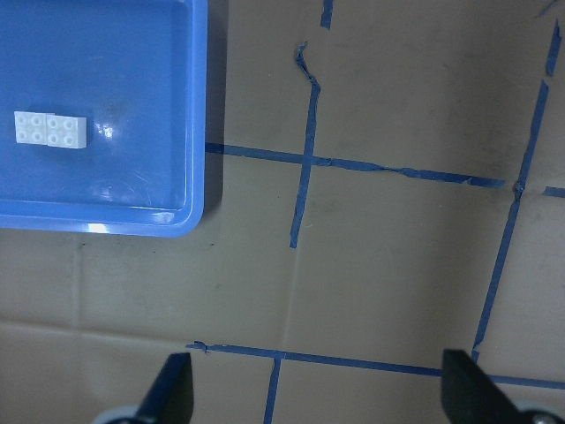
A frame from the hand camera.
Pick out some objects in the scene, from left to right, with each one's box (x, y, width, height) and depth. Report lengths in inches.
1. blue plastic tray: [0, 0, 207, 237]; 16.8 in
2. white toy brick: [14, 111, 33, 34]; 16.6 in
3. white toy brick: [46, 115, 41, 33]; 16.6 in

